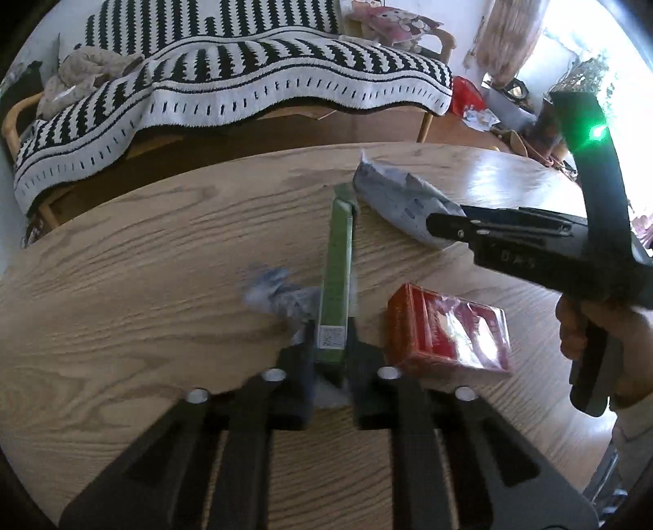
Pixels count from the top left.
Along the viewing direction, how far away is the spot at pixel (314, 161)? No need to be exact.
~0.25 metres
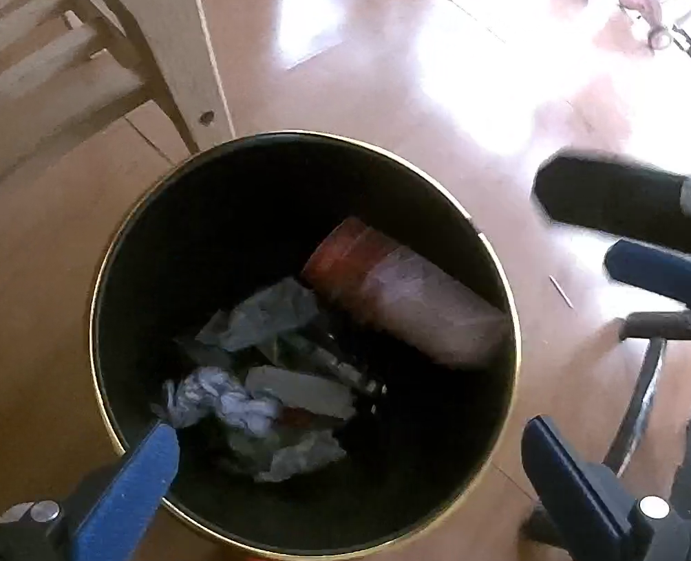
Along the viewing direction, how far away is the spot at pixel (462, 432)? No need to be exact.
~0.29 metres
